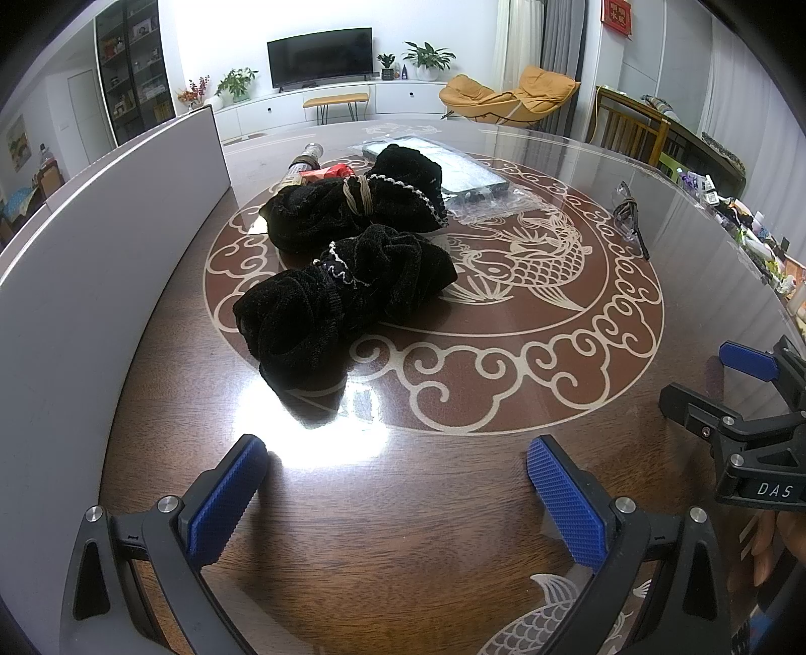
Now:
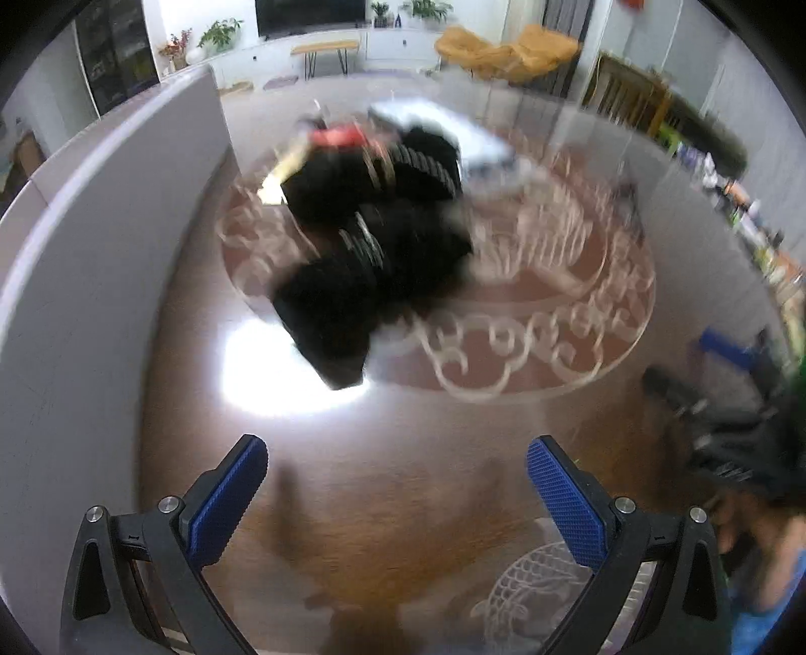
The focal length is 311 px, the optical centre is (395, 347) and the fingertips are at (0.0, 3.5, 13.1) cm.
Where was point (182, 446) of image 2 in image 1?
[150, 473]
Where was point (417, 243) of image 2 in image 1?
[386, 260]
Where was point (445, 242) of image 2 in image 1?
[418, 262]
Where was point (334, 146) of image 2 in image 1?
[319, 179]
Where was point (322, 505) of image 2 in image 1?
[293, 544]
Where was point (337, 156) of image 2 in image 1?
[317, 184]
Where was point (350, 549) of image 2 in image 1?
[328, 594]
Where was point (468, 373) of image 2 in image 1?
[450, 406]
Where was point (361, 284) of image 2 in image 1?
[322, 299]
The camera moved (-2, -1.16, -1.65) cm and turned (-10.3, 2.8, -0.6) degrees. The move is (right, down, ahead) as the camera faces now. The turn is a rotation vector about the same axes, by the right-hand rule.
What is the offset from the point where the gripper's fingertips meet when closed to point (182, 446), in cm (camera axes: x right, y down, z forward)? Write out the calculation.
In image 1: (150, 473)
Lens distortion: too large to triangulate
Depth ≈ 13.5 cm
Right of the camera ≈ -11.7 cm
Down from the camera ≈ 5.5 cm
From the fingertips = (right, down, depth) - fingertips = (-11.7, 5.5, 13.5) - (0.0, 3.5, 13.1) = (-11.7, 2.0, 0.4) cm
Would closing now pinch that exact spot? no
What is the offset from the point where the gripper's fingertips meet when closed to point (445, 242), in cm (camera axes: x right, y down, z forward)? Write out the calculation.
In image 1: (418, 262)
Lens distortion: small
Corrected for the turn = (418, 262) rotated by (10.3, -2.8, 0.6) degrees = (405, 199)
Shift in y = 199 - 242 = -43 px
Pixels from centre = 199 - 347 = -148 px
Depth = (focal length * move down - pixels from centre * move ahead) / shift = (311 * (-1.16) - (-148) * (-1.65)) / (-43) = (-360.76 - 244.2) / (-43) = -604.96 / (-43) = 14.1 cm
Right of the camera ≈ 2.3 cm
Down from the camera ≈ -5.0 cm
From the fingertips = (right, down, depth) - fingertips = (2.3, -5.0, 14.1) - (0.0, 3.5, 13.1) = (2.3, -8.5, 1.0) cm
Would closing now pinch that exact spot? no
